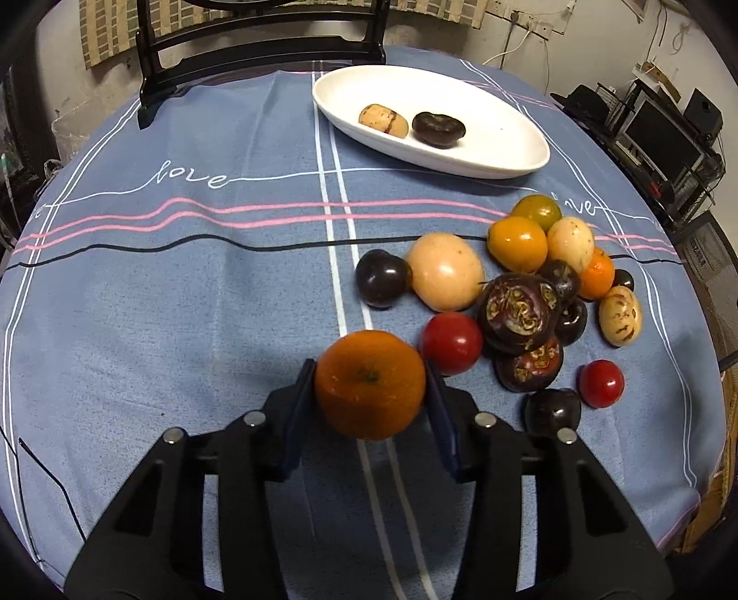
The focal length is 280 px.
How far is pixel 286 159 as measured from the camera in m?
0.204

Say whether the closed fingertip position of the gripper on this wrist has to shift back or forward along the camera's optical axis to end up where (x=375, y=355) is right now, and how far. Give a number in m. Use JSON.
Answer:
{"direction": "back", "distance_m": 0.029}

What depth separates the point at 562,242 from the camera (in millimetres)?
148

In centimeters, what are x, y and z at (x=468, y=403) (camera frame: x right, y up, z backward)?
(3.4, -3.7, -8.6)

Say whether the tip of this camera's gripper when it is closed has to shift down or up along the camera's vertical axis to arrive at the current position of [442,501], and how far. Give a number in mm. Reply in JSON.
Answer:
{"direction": "down", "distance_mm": 59}

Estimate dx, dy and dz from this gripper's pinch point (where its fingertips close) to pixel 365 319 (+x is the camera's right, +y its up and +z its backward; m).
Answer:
(-0.002, 0.021, -0.017)

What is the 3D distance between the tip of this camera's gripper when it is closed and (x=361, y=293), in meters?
0.037

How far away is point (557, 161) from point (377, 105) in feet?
0.803

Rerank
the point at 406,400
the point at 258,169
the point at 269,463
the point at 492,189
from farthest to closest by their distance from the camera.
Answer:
the point at 492,189
the point at 258,169
the point at 406,400
the point at 269,463

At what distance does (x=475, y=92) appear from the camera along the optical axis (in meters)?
0.295

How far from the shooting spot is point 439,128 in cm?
21.4

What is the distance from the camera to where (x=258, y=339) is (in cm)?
13.0

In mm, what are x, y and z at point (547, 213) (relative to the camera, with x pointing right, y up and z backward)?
(131, 58, -171)

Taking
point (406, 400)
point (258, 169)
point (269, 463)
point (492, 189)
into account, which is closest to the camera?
point (269, 463)

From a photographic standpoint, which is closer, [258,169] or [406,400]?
[406,400]

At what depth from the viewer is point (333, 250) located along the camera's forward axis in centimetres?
16.5

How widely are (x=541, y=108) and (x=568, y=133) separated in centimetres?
7.8

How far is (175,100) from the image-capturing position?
267 mm

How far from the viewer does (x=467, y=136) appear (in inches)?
10.06

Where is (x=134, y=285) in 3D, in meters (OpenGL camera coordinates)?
(-0.144, 0.005, -0.130)

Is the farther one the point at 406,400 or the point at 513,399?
the point at 513,399

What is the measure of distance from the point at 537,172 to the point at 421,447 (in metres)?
0.292

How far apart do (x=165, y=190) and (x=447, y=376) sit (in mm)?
233

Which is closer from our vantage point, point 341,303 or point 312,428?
point 312,428

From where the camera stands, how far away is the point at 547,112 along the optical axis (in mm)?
357

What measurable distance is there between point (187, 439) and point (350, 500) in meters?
0.073

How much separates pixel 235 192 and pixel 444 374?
180 millimetres
